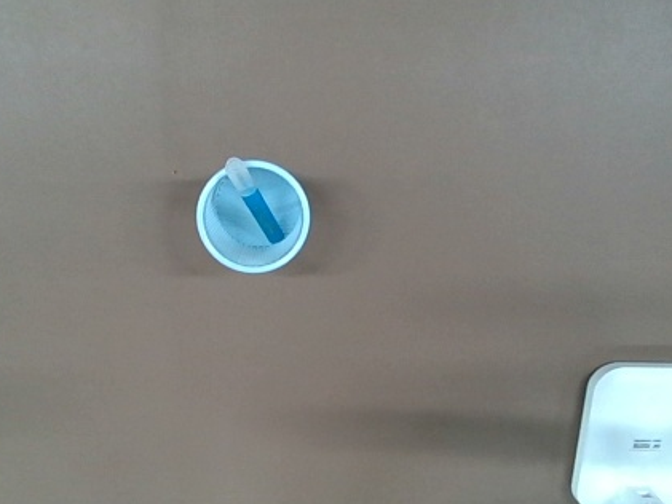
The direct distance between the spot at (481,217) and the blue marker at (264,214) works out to 212 millimeters.
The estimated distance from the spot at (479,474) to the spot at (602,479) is 125 millimeters.
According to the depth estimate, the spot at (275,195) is 578 millimeters from the camera.
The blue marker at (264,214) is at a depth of 541 millimeters.
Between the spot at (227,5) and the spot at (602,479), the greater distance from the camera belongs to the spot at (602,479).
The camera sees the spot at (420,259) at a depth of 612 millimeters.
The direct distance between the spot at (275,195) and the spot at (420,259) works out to 154 millimeters.
